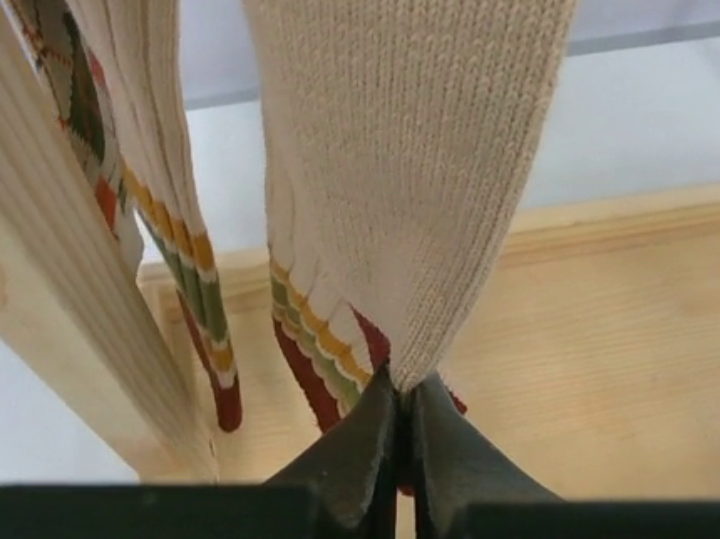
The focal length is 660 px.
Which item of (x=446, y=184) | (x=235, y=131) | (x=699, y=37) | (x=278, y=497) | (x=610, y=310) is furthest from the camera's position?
(x=699, y=37)

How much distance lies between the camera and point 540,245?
0.432 metres

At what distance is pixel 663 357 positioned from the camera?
423 millimetres

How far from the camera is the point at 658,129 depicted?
1.762ft

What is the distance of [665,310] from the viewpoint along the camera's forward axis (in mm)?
442

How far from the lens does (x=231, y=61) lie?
51.1 centimetres

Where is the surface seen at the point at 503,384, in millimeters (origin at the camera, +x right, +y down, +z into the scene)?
(90, 72, 406)

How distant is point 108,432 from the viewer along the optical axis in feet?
0.663

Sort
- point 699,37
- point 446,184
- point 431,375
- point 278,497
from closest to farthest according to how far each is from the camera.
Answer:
point 278,497 < point 446,184 < point 431,375 < point 699,37

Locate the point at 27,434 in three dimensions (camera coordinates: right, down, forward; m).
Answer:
(-0.188, 0.094, 0.380)

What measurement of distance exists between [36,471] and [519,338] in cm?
29.6

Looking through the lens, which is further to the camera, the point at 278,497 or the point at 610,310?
the point at 610,310

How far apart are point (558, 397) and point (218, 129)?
31.2 cm

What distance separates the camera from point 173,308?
39.2 centimetres

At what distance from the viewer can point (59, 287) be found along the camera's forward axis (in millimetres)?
134

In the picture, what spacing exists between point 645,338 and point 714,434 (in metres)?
0.074

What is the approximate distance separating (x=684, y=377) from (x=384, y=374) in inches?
13.81

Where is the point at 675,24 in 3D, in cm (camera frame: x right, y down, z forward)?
(30.9, -24.0, 62.4)

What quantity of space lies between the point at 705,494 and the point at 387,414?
1.154ft

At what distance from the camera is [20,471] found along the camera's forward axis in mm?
370

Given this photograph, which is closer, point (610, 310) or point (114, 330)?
point (114, 330)

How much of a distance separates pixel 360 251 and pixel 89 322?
0.219ft

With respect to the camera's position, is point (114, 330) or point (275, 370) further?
point (275, 370)
